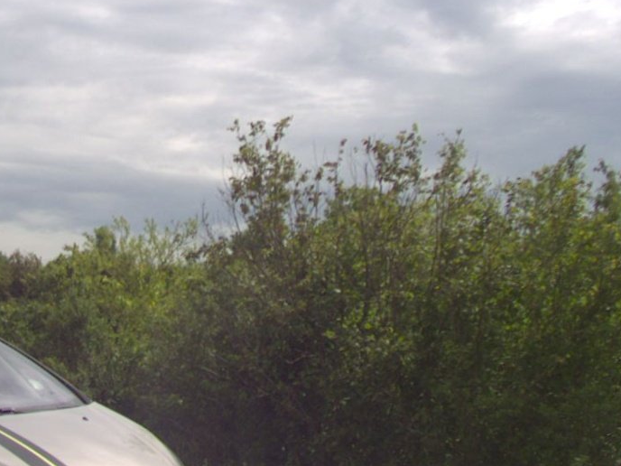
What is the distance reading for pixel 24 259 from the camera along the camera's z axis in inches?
2698

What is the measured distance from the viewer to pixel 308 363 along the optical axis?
40.7 feet

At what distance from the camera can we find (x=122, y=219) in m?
18.4

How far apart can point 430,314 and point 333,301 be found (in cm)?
127

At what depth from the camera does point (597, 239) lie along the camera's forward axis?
418 inches

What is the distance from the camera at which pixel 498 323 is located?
10.7 m

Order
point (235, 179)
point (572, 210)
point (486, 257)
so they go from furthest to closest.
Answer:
point (235, 179) > point (486, 257) > point (572, 210)

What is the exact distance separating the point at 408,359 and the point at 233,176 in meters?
4.26

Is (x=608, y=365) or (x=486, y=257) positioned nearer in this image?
(x=608, y=365)

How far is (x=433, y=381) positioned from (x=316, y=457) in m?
1.82

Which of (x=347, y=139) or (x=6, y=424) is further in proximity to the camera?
(x=347, y=139)

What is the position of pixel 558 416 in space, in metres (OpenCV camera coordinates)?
(2.50, 1.89, 10.24)

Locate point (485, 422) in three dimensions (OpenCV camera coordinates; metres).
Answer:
(1.85, 2.04, 10.55)

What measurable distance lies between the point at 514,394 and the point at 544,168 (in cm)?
310

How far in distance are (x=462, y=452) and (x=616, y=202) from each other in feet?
11.3

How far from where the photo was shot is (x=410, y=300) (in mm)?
11159

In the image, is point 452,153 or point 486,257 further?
point 486,257

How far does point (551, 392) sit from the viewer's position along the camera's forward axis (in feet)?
36.7

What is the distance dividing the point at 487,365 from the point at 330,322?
205 centimetres

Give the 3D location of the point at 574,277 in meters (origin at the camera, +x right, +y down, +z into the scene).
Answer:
(2.93, 0.54, 11.51)

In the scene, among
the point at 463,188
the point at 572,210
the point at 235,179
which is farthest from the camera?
the point at 235,179

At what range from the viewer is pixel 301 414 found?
1197cm

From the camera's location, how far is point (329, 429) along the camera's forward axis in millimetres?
11729
